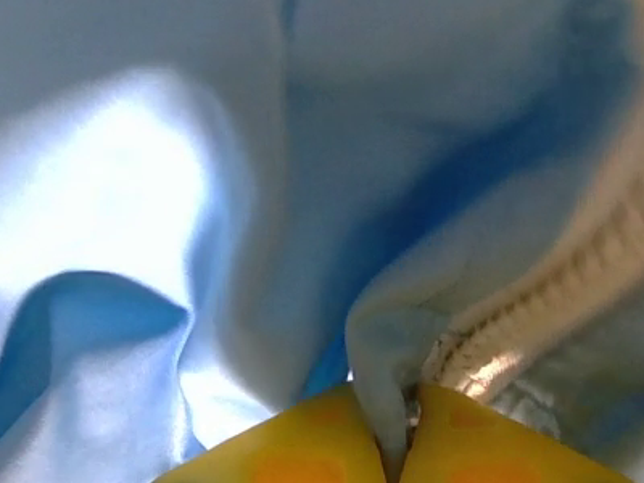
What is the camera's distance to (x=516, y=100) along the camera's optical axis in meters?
0.111

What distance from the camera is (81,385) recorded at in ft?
0.387

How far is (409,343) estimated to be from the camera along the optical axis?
0.282 ft

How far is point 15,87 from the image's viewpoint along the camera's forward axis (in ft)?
0.348

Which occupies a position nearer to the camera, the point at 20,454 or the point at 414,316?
the point at 414,316

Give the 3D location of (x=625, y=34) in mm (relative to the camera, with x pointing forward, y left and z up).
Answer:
(108, -55, 38)

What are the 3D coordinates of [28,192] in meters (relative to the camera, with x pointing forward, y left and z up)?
(0.111, 0.049, 0.008)

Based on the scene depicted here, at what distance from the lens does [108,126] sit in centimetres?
10.6

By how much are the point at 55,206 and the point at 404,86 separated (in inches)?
2.49

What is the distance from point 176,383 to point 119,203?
33 mm

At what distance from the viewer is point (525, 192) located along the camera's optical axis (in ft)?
0.335

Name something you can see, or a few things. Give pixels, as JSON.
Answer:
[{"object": "pale zipper strip", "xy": [641, 203]}]

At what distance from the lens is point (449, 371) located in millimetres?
95

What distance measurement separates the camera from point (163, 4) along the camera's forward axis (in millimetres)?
103

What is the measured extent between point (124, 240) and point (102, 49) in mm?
32
